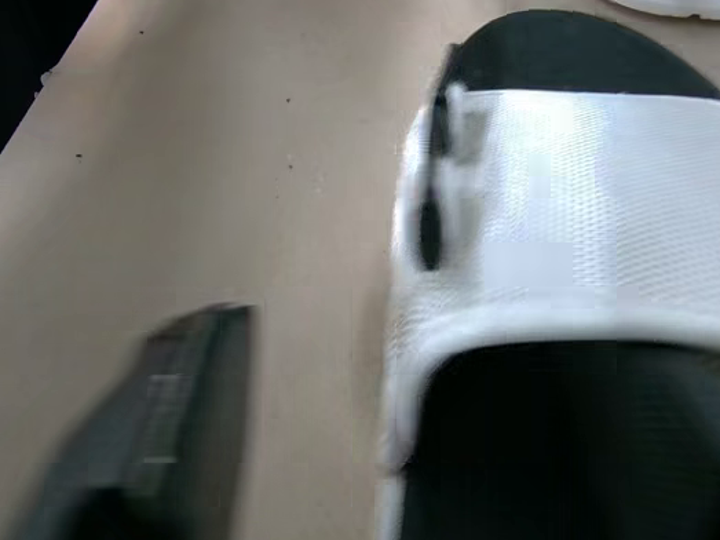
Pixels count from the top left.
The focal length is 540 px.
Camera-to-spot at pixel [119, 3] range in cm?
21 cm.
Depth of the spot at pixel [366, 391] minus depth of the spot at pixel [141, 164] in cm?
-4 cm.
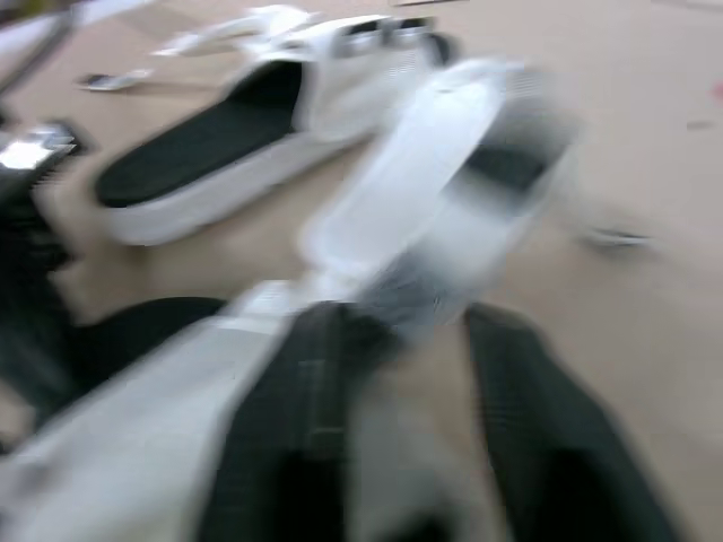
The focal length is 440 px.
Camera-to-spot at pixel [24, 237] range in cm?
17 cm.
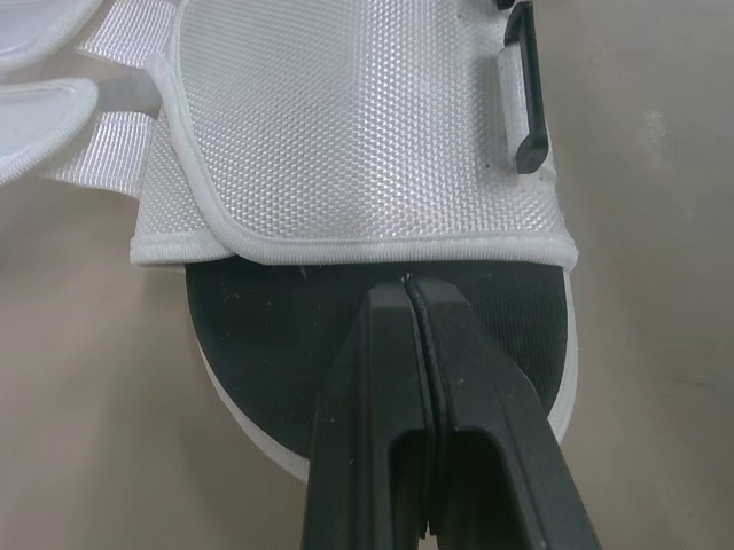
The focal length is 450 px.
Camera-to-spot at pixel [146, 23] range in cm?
15 cm.
